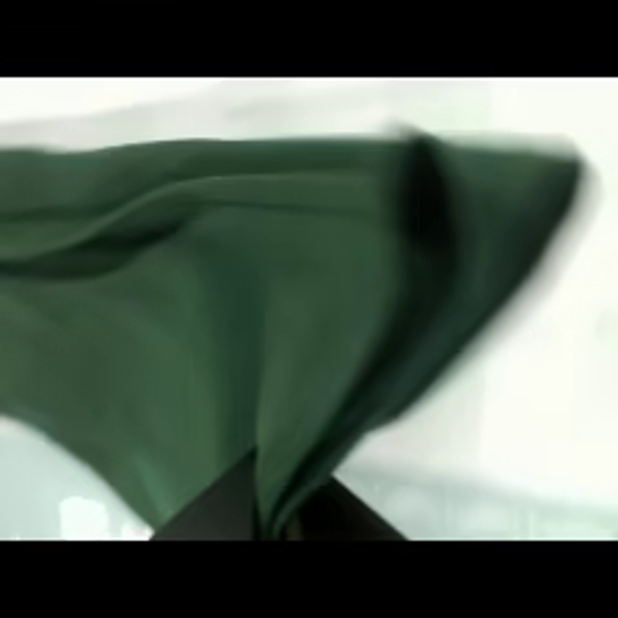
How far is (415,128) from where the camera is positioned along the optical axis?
0.258 m

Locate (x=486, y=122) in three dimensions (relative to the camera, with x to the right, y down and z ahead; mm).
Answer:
(84, -85, 244)

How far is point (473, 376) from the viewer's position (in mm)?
277

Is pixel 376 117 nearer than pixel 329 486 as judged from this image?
No

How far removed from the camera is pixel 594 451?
26.0 cm

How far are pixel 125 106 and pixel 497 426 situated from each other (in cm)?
24.7

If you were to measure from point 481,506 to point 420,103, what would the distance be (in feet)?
0.587

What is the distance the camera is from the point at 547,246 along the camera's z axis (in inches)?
9.37

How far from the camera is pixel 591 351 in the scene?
0.251m

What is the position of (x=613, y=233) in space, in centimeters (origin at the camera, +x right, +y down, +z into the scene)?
(12.9, -4.1, 23.8)

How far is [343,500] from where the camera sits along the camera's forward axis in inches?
6.01

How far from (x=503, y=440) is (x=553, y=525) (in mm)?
43

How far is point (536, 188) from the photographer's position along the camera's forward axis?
0.763 ft

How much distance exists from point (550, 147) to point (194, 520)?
192mm

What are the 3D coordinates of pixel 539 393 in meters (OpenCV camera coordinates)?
(0.113, 0.021, 0.265)

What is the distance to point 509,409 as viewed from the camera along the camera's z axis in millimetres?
273

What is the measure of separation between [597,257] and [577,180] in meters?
0.030

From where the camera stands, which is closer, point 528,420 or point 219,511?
point 219,511

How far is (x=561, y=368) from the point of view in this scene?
258mm

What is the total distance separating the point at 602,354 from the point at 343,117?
0.143m

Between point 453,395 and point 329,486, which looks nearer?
point 329,486
